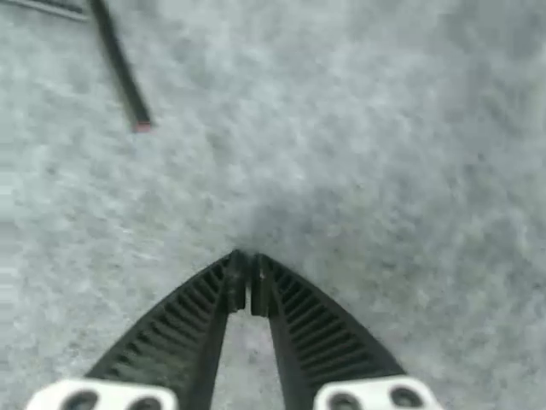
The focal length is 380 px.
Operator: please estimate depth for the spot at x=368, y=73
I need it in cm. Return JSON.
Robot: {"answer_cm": 11.4}
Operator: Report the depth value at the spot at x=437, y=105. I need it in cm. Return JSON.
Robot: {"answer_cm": 11.6}
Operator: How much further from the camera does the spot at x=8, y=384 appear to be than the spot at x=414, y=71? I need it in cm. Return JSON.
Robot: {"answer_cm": 3.4}
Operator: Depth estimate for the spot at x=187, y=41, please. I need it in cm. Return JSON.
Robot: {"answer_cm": 11.4}
